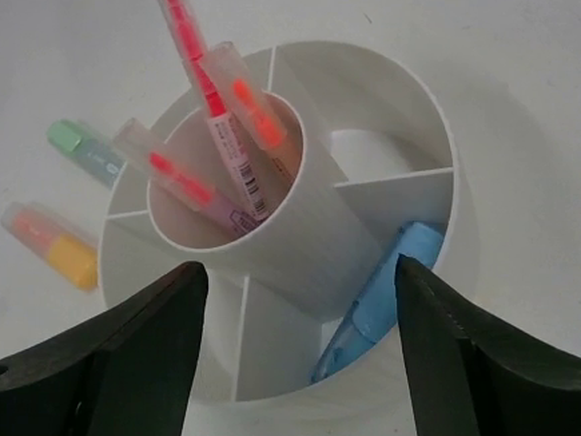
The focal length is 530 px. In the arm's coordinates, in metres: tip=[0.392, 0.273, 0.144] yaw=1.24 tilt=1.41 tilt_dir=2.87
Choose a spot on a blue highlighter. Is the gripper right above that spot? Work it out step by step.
Blue highlighter: pixel (371, 316)
Going straight down, the gripper lands at: (364, 333)
Gap right in the picture ≈ 0.004 m
Gap up in the picture ≈ 0.006 m
Picture right, in the arm's axes = (cos(yaw), sin(yaw)) = (cos(1.24), sin(1.24)) = (0.325, 0.946)
Picture up, in the arm's axes = (-sin(yaw), cos(yaw)) = (-0.946, 0.325)
Move = gap right * picture right + gap up * picture up = 0.004 * (0.325, 0.946) + 0.006 * (-0.946, 0.325) = (-0.004, 0.006) m
New position = tip + move = (0.392, 0.273) + (-0.004, 0.006) = (0.388, 0.279) m
Length of the move = sqrt((-0.004)^2 + 0.006^2) = 0.007 m
Lined up (within 0.02 m)? 0.007 < 0.02, so yes
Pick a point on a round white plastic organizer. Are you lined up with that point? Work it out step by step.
Round white plastic organizer: pixel (367, 118)
Going straight down, the gripper lands at: (364, 333)
Gap right in the picture ≈ 0.005 m
Gap up in the picture ≈ 0.108 m
Picture right, in the arm's axes = (cos(yaw), sin(yaw)) = (cos(1.24), sin(1.24)) = (0.325, 0.946)
Picture up, in the arm's axes = (-sin(yaw), cos(yaw)) = (-0.946, 0.325)
Move = gap right * picture right + gap up * picture up = 0.005 * (0.325, 0.946) + 0.108 * (-0.946, 0.325) = (-0.101, 0.040) m
New position = tip + move = (0.392, 0.273) + (-0.101, 0.040) = (0.291, 0.313) m
Length of the move = sqrt((-0.101)^2 + 0.040^2) = 0.109 m
Lined up (within 0.02 m)? 0.109 >= 0.02, so no
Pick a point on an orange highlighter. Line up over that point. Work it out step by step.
Orange highlighter: pixel (223, 64)
Going straight down, the gripper lands at: (364, 333)
Gap right in the picture ≈ -0.021 m
Gap up in the picture ≈ 0.070 m
Picture right, in the arm's axes = (cos(yaw), sin(yaw)) = (cos(1.24), sin(1.24)) = (0.325, 0.946)
Picture up, in the arm's axes = (-sin(yaw), cos(yaw)) = (-0.946, 0.325)
Move = gap right * picture right + gap up * picture up = -0.021 * (0.325, 0.946) + 0.070 * (-0.946, 0.325) = (-0.073, 0.003) m
New position = tip + move = (0.392, 0.273) + (-0.073, 0.003) = (0.319, 0.276) m
Length of the move = sqrt((-0.073)^2 + 0.003^2) = 0.073 m
Already lined up (within 0.02 m)? 0.073 >= 0.02, so no
